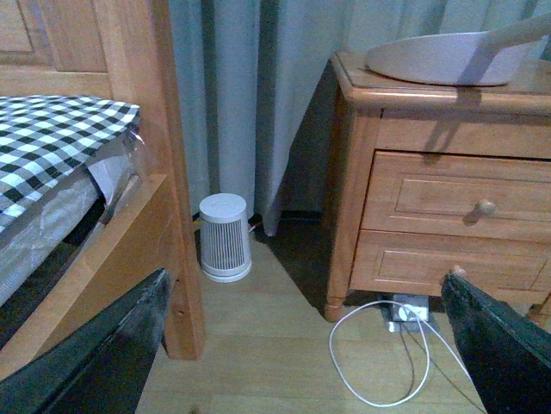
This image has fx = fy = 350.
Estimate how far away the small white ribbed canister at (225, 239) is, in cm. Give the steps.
Real span ~ 22.2 cm
Edges: (223, 193), (227, 282)
Span in pixels = sqrt((227 - 223)**2 + (282 - 193)**2) = 89 px
Depth = focal length * real span / span in pixels = 350 * 22.2 / 89 = 87.3 cm
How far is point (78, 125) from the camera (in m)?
0.333
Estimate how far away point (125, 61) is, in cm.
39.5
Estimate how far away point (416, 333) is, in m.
0.754
